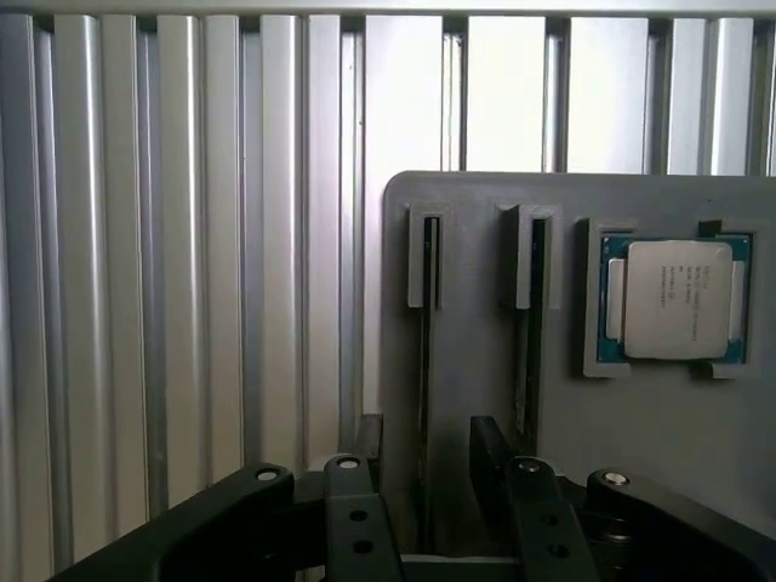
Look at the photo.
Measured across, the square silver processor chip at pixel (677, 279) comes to 0.037m.
